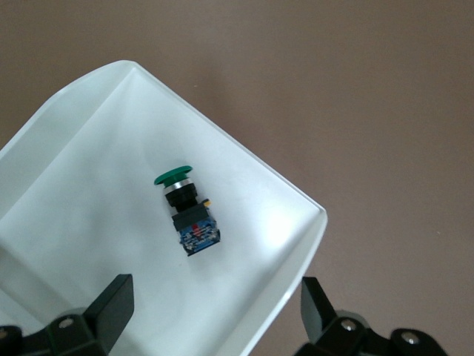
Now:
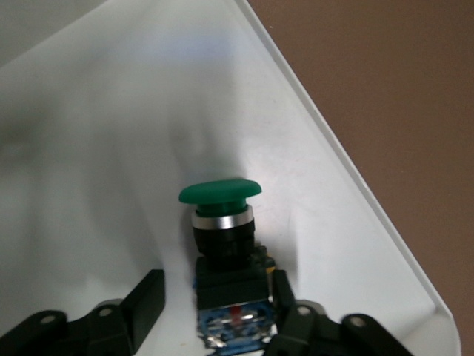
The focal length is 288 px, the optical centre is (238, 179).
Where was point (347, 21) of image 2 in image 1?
[237, 69]
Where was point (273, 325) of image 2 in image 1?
[216, 231]
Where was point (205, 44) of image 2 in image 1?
[151, 110]
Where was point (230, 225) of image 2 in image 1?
[180, 186]
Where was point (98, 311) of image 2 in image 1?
on the gripper
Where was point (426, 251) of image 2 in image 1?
[332, 187]
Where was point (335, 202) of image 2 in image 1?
[240, 166]
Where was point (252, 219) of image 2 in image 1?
[191, 183]
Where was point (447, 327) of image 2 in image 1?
[322, 215]
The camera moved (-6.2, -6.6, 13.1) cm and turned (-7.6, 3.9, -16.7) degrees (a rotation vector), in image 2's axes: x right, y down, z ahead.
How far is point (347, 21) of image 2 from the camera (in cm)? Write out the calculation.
Match in image 1: (237, 69)
Lens distortion: small
Without the rotation = (237, 69) rotated by (7.6, -3.9, 16.7) degrees = (256, 25)
Disparity in x = 256 - 347 = -91 px
Pixels from centre = 256 - 238 = 18 px
Depth = (focal length * move right - pixels from centre * move ahead) / disparity = (288 * (-6.2) - 18 * 13.1) / (-91) = (-1785.6 - 235.8) / (-91) = -2021.4 / (-91) = 22.2 cm
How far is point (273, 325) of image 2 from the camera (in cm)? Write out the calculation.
Match in image 1: (216, 231)
Lens distortion: small
Without the rotation = (216, 231) rotated by (7.6, -3.9, 16.7) degrees = (188, 182)
Disparity in y = 182 - 325 = -143 px
Pixels from centre = 182 - 179 = 3 px
Depth = (focal length * move down - pixels from centre * move ahead) / disparity = (288 * (-6.6) - 3 * 13.1) / (-143) = (-1900.8 - 39.3) / (-143) = -1940.1 / (-143) = 13.6 cm
